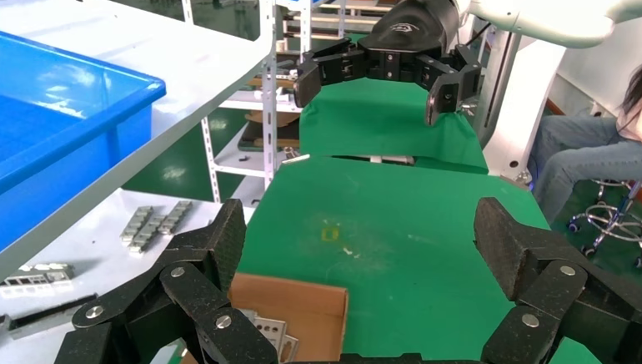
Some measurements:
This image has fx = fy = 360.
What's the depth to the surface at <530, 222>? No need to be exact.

75 centimetres

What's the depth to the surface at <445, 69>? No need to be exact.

28 centimetres

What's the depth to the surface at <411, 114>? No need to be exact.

140 centimetres

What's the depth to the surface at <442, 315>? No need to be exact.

55 centimetres

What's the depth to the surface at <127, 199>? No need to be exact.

95 centimetres

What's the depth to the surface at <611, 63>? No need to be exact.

286 centimetres

